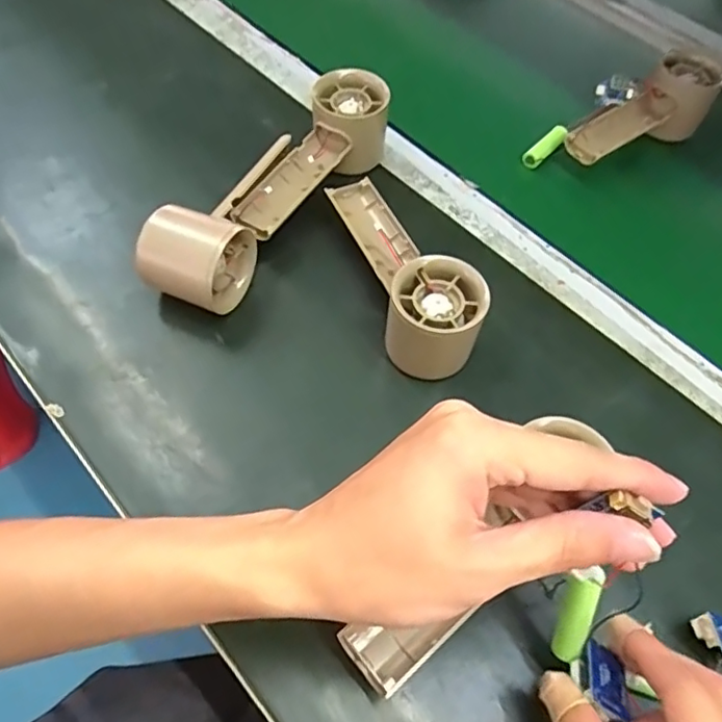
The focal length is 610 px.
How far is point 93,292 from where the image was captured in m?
0.412

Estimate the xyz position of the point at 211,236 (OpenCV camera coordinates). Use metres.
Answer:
(-0.090, -0.075, 0.369)

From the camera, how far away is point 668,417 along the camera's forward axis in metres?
0.383

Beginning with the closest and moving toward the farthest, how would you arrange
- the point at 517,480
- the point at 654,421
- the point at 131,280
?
the point at 517,480 → the point at 654,421 → the point at 131,280

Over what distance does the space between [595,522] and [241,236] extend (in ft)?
0.918

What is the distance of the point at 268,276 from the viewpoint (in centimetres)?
43.0

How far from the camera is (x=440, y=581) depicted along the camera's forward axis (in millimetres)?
200

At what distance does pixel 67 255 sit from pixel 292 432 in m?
0.210

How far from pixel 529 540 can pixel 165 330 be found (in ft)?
0.904

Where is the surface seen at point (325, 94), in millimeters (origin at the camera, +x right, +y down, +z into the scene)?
(-27, -199, 457)

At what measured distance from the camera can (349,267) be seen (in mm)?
433

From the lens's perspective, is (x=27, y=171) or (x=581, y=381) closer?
(x=581, y=381)

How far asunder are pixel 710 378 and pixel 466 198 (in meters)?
0.216

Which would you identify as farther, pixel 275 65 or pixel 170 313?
pixel 275 65

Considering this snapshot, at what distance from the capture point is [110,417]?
36.2cm

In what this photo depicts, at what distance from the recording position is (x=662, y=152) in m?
0.545

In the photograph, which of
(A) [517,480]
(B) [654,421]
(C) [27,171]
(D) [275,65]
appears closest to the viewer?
(A) [517,480]

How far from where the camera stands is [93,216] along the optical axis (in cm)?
44.1

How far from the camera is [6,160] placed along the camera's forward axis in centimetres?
49.5

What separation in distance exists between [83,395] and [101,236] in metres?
0.129

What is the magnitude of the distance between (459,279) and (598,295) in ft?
0.408

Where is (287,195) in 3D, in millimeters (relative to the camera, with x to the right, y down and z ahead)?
(-52, -117, 429)

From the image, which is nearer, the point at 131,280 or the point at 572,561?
the point at 572,561
